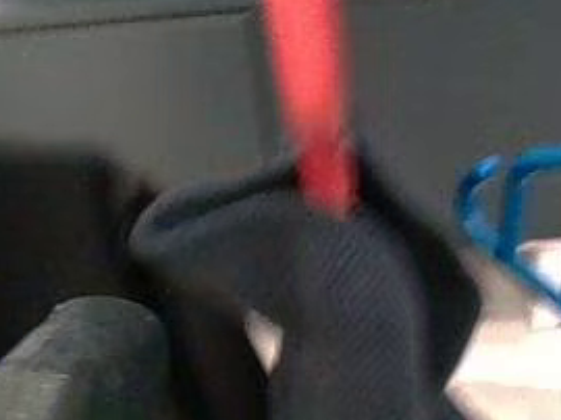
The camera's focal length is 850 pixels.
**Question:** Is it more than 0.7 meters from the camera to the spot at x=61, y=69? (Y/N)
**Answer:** Y

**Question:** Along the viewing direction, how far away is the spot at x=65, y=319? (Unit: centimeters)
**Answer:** 8.9 centimeters

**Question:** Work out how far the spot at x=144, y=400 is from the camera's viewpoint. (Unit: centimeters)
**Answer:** 8.6 centimeters

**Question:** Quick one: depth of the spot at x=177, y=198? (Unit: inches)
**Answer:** 6.2 inches

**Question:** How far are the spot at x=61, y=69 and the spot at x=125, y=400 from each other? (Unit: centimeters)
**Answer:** 86.1 centimeters

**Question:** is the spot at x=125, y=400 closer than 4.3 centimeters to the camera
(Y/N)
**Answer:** N

